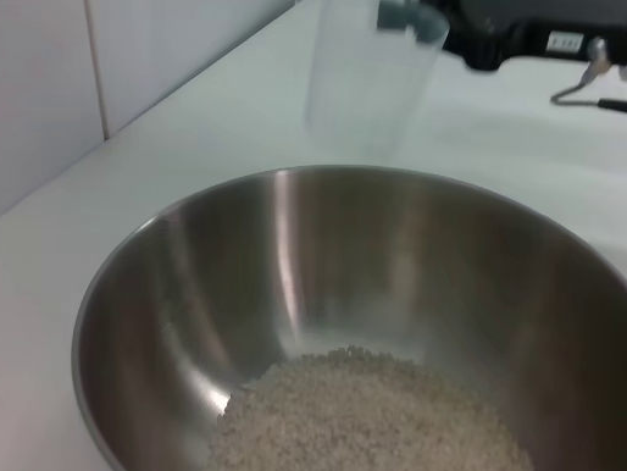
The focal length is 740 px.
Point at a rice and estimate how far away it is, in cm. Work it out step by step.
Location: (373, 421)
Endpoints: (223, 417), (498, 417)
Size in the image = 498 - 223 = 275 px
True size ≈ 12.6 cm
Depth = focal length · true size / size in the image = 740 · 12.6 / 275 = 33.9 cm
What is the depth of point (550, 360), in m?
0.33
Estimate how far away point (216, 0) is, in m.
0.69
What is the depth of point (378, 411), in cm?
35.4
